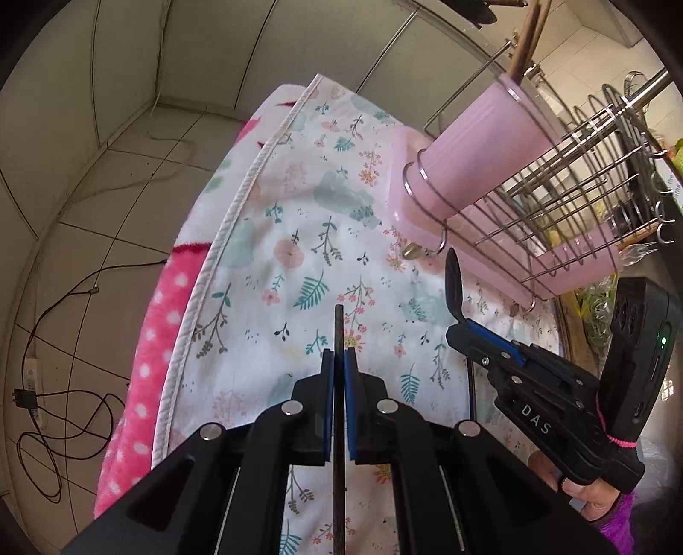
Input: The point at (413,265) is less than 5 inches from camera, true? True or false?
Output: false
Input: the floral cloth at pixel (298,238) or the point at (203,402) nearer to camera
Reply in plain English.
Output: The point at (203,402), by the look of it.
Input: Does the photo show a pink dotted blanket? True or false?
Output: true
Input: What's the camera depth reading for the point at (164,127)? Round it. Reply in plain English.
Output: About 27 inches.
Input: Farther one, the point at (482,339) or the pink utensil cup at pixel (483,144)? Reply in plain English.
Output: It would be the point at (482,339).
